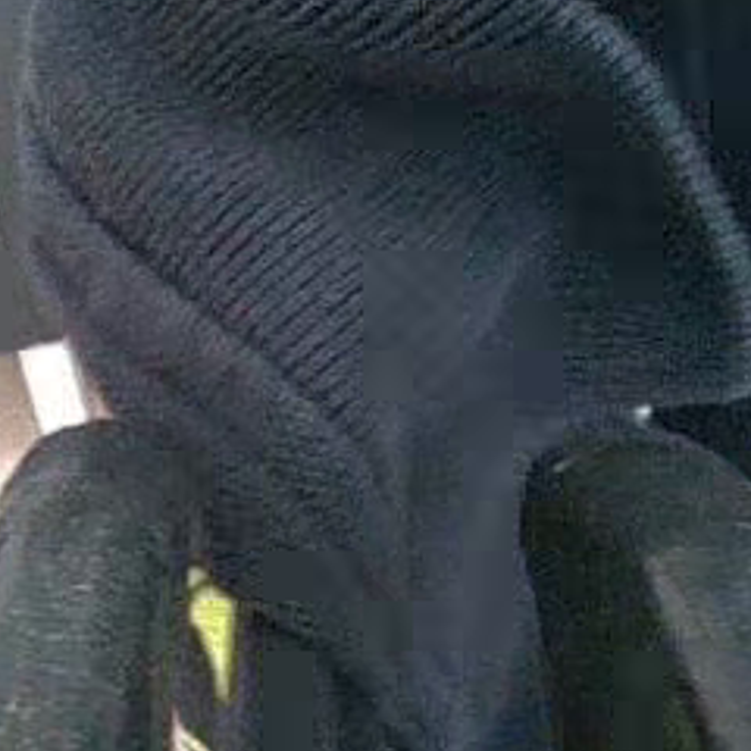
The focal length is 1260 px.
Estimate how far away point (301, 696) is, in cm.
9.8
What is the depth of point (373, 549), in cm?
9.1
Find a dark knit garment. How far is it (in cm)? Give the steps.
Pixel: (377, 214)
Edge pixels: (161, 429), (703, 162)
Apparent size = √((703 − 161)² + (429 − 162)²) = 604 px
Real size ≈ 4.3 cm
Distance = focal length × real size ÷ apparent size = 1260 × 4.3 ÷ 604 = 9.0 cm
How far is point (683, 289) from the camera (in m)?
0.096
